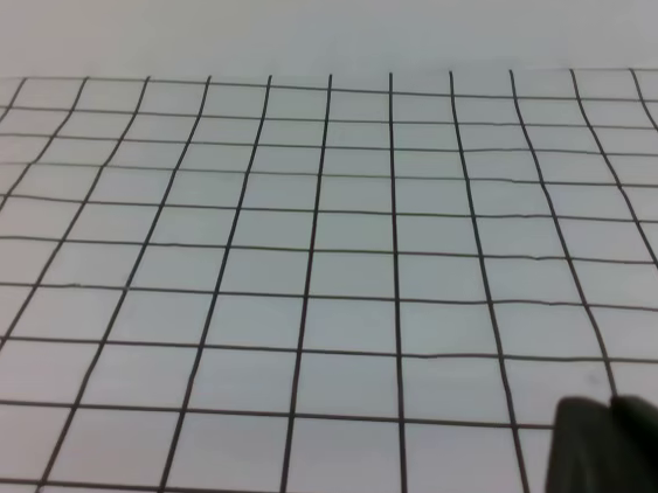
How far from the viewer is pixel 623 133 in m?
0.534

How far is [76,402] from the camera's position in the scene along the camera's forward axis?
0.316m

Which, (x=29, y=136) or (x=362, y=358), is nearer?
(x=362, y=358)

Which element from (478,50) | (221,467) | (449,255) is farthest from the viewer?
(478,50)

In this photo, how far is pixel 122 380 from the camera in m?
0.327

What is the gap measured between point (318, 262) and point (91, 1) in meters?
0.277

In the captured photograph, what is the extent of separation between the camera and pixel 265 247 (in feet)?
1.347

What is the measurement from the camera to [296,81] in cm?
57.1

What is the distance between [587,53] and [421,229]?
259 mm

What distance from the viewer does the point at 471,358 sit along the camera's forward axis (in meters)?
0.353

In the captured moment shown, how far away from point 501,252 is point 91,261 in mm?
234

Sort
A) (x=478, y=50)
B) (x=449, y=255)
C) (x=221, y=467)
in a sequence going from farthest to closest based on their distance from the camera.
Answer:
(x=478, y=50), (x=449, y=255), (x=221, y=467)

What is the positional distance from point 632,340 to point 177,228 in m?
0.257

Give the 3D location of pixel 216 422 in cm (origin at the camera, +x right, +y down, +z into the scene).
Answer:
(-5.0, 7.8, 31.3)

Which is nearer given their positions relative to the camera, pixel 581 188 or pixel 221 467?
pixel 221 467

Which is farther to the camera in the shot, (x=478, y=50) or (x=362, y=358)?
(x=478, y=50)

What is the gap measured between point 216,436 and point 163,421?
0.084 ft

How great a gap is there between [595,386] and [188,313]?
0.203 meters

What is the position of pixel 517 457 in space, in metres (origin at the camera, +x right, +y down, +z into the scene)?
(0.081, 0.091, 0.310)

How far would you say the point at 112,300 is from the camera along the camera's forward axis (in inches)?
14.46

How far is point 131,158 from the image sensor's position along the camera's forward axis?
0.474 meters

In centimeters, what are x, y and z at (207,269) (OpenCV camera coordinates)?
(-6.7, 1.3, 39.2)

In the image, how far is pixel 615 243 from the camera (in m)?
0.432
